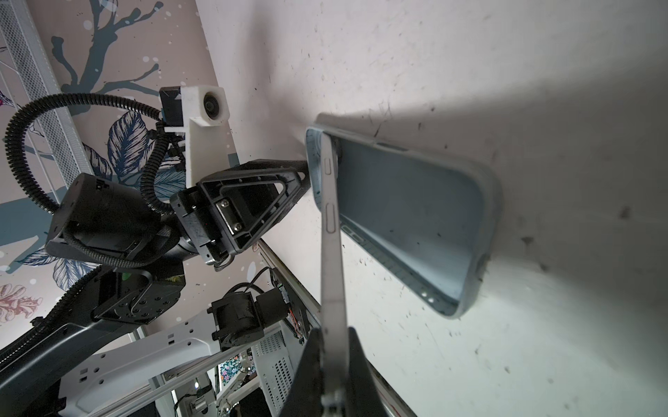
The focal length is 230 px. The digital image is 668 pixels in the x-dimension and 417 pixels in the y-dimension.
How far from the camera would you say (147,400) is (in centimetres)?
65.7

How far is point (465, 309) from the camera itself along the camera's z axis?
11.2 cm

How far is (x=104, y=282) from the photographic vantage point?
0.852 ft

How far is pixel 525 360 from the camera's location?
0.10 meters

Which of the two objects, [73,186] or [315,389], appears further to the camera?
[73,186]

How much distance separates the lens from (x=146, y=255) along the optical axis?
228 millimetres

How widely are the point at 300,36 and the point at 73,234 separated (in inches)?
9.12

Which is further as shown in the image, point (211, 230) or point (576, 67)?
point (211, 230)

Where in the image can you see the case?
(415, 217)

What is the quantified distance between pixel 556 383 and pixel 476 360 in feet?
0.11

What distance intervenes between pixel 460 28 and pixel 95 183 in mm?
276

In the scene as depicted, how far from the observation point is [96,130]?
1.884 feet

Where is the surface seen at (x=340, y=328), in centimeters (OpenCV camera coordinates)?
(0.2, 3.7, 7.5)

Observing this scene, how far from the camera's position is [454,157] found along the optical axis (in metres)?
0.10

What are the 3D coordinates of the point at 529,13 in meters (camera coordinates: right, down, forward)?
(0.055, -0.050, 0.065)

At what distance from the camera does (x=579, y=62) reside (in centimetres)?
6.0

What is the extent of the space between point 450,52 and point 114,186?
0.27 m
